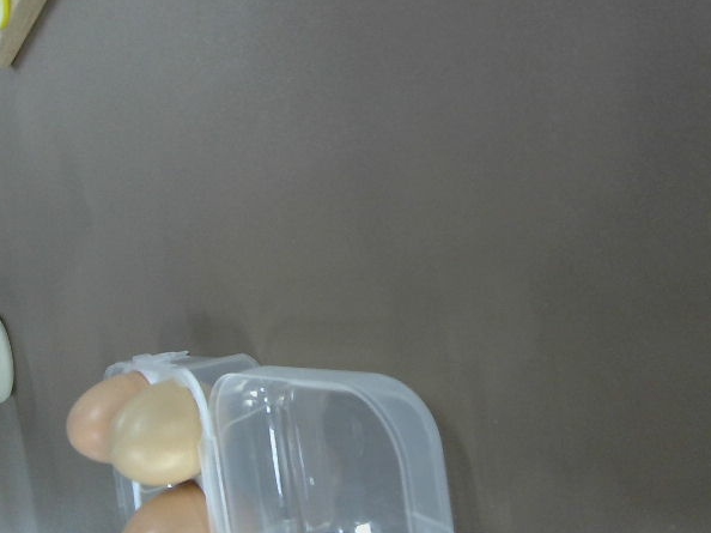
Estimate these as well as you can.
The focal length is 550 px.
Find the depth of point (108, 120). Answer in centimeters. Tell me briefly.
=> The camera sees point (108, 120) at a depth of 34.1 cm.
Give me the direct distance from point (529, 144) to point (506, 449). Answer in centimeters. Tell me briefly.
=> The actual distance between point (529, 144) and point (506, 449) is close to 9.0 cm.
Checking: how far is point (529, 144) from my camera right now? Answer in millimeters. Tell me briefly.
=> The z-distance from the camera to point (529, 144) is 151 mm.
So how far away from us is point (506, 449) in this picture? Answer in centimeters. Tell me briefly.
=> In camera coordinates, point (506, 449) has a depth of 16.8 cm.
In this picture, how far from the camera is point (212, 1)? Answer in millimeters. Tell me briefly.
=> The depth of point (212, 1) is 249 mm.
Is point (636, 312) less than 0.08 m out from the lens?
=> No
